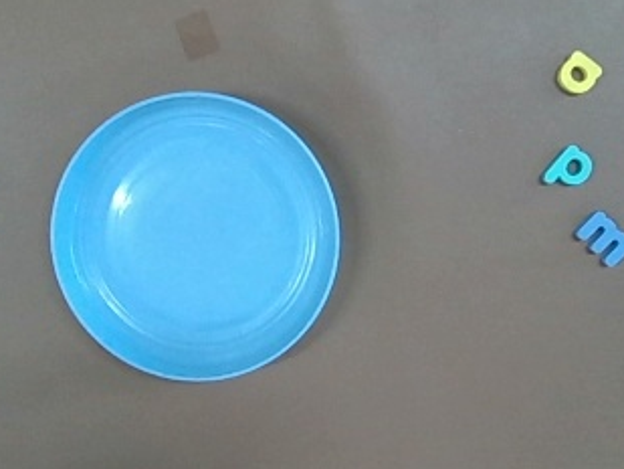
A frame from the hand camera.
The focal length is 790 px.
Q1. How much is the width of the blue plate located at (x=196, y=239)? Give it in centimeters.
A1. 19.8 centimeters

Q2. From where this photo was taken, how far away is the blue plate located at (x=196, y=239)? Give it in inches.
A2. 21.7 inches

